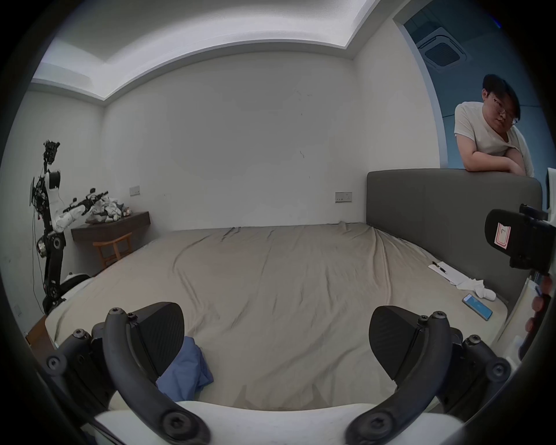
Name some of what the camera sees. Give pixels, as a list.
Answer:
- crumpled blue shirt (187, 372)
- phone (478, 306)
- stool (112, 251)

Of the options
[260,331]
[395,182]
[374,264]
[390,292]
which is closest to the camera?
[260,331]

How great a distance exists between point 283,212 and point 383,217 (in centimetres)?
87.2

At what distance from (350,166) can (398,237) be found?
2.558 ft

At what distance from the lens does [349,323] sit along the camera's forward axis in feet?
1.320

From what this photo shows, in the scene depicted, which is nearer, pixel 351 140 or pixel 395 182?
pixel 395 182

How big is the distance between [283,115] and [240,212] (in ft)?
3.177

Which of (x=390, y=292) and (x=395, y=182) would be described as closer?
(x=390, y=292)

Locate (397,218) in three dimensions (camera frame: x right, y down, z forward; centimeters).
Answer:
(87.6, -4.0, 101.6)

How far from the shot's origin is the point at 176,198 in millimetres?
1399

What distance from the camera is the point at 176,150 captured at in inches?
50.70

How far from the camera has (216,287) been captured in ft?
2.017

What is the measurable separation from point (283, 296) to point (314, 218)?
1052mm

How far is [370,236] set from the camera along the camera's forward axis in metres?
1.097

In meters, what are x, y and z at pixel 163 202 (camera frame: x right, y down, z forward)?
(-1.157, -0.207, 1.400)

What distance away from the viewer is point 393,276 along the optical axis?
592mm

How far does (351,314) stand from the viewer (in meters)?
0.439

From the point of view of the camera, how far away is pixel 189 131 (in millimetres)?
1254
